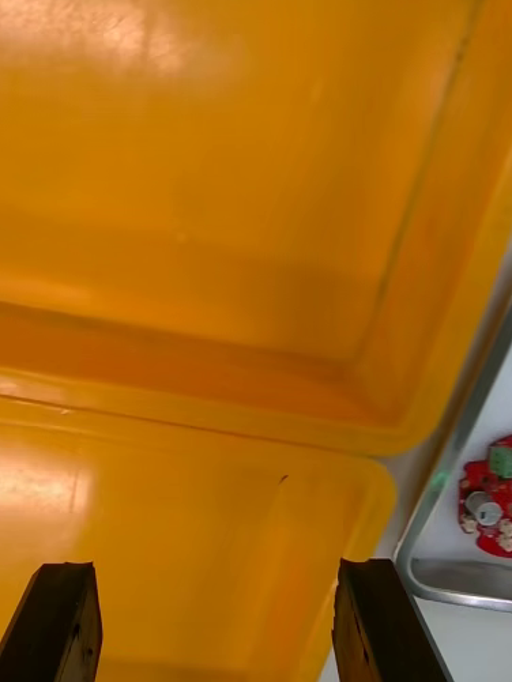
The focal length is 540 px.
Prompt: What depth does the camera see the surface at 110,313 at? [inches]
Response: Roughly 11.6 inches from the viewpoint.

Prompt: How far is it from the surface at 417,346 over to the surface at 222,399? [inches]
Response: That's roughly 3.9 inches.

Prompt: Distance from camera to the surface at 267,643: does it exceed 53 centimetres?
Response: nope

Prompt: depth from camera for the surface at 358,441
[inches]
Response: Around 10.6 inches.

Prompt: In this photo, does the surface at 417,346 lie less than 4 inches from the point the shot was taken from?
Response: nope

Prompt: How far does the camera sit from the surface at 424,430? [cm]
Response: I'd say 27.1 centimetres.

